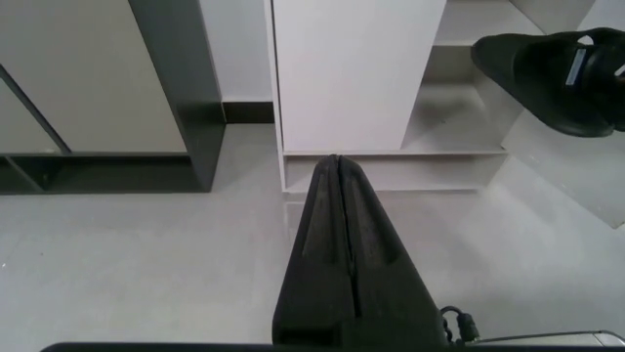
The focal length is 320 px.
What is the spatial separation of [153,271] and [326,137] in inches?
19.18

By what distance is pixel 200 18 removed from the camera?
2.552 ft

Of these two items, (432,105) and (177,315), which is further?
(432,105)

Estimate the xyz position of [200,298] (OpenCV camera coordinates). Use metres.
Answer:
(-0.235, 0.252, 0.674)

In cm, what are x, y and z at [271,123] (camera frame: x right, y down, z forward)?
(-12.6, -17.9, 102.3)

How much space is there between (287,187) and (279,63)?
342mm

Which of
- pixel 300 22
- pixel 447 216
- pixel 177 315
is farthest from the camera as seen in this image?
pixel 447 216

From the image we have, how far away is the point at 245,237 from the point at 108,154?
1.192 ft

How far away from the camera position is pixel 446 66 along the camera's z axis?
2.835 ft

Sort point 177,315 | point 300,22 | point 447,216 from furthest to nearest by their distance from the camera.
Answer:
1. point 447,216
2. point 177,315
3. point 300,22

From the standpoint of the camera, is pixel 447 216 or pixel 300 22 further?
pixel 447 216

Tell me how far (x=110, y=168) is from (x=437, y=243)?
0.872m

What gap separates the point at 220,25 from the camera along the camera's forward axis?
2.637 ft

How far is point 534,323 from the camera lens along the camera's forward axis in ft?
2.177

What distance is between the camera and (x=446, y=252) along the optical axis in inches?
29.73

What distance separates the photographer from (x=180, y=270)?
2.337 ft

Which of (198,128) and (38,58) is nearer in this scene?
(38,58)

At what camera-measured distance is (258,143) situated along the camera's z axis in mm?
965

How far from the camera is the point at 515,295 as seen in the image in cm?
69.5

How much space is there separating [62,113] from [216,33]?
39.8 cm

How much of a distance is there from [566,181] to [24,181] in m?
1.257

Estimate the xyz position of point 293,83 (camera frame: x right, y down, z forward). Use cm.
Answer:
(-3.4, -18.0, 60.0)

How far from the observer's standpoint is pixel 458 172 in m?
0.857
